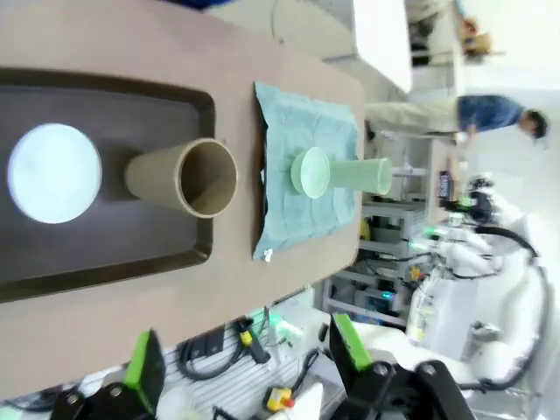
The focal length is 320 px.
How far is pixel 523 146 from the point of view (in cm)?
338.5

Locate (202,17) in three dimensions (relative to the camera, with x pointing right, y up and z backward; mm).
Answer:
(-125, 356, -480)

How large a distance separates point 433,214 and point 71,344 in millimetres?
2156

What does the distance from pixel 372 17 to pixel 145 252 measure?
3.771 ft

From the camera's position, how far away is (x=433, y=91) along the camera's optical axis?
3209 mm

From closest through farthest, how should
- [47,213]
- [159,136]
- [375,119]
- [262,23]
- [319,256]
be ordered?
[47,213] < [159,136] < [319,256] < [262,23] < [375,119]

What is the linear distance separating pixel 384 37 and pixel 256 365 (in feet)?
4.386

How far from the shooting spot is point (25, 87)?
0.957 ft

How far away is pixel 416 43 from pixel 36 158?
13.744 feet

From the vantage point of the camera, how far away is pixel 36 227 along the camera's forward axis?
0.332 meters

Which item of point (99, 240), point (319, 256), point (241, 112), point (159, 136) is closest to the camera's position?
point (99, 240)

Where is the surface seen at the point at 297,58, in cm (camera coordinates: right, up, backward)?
(5.8, 37.6, -68.8)

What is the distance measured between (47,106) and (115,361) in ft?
1.301

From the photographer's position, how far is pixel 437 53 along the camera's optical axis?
119.03 inches

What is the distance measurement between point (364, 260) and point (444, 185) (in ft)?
3.156

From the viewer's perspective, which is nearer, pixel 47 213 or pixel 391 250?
pixel 47 213

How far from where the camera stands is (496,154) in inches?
146.83

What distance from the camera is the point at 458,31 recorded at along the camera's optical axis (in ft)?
10.267

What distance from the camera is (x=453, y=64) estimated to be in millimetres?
2820

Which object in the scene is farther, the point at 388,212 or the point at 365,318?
the point at 365,318

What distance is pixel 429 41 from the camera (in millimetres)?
3159

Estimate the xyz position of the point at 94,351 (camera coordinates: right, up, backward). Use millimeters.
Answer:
(-274, -207, -407)

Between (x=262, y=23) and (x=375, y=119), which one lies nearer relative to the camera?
(x=262, y=23)
